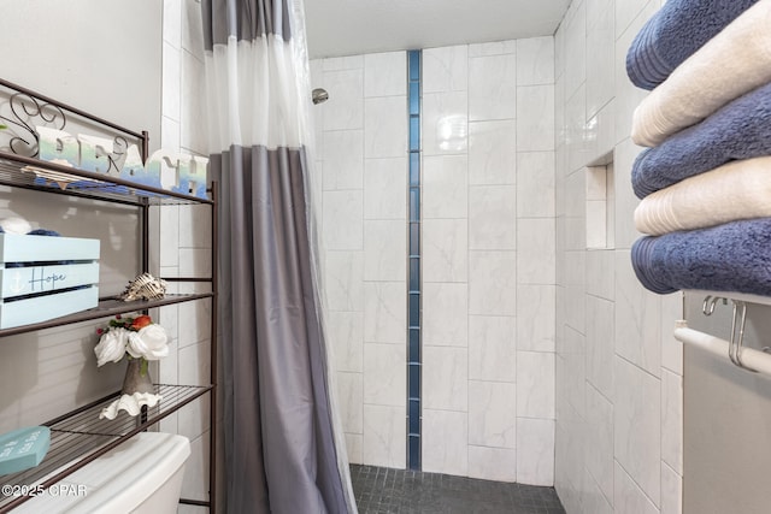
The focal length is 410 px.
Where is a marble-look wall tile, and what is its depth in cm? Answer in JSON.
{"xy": [637, 427], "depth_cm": 112.2}
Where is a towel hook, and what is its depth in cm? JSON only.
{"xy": [739, 335], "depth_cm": 63.9}
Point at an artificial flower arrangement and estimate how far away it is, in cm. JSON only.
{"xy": [137, 356], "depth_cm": 101.6}
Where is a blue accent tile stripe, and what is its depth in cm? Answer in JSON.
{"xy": [415, 267], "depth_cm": 200.1}
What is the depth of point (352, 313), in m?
2.05
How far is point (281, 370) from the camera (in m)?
1.30
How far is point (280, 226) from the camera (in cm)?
134.3
